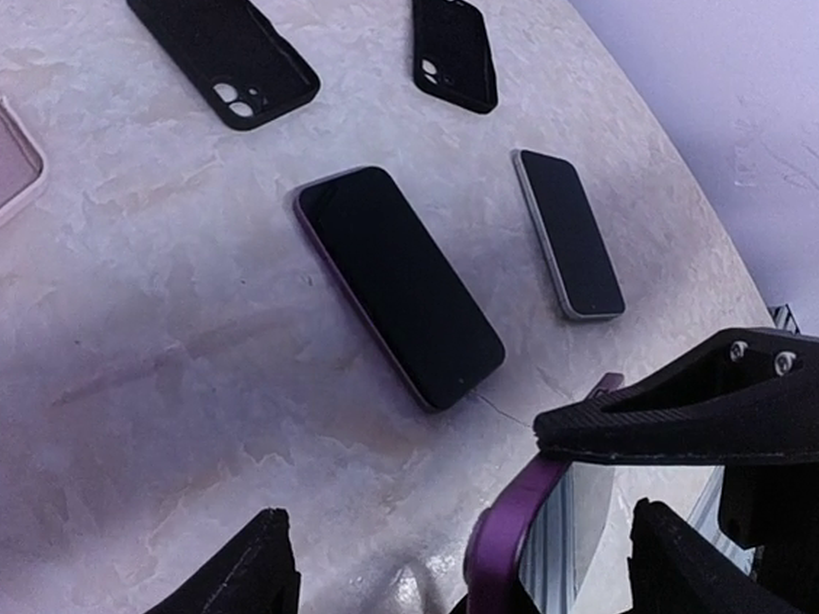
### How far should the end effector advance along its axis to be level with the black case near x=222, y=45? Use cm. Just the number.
26

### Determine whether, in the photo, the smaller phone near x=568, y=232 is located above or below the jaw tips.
above

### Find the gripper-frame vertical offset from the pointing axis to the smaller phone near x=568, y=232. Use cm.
5 down

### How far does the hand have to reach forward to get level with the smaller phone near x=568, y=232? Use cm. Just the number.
31

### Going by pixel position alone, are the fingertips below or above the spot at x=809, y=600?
above

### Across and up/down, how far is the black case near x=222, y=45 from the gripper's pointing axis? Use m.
0.15 to the left, then 0.10 up

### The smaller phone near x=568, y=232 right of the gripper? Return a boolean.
true

